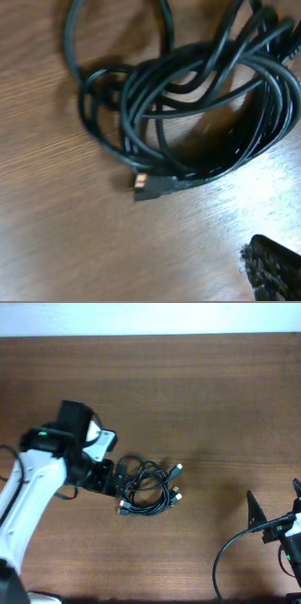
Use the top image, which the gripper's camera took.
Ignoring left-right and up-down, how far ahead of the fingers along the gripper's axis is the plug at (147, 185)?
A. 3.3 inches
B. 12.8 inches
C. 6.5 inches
A
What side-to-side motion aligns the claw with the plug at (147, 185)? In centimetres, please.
1.8 centimetres right
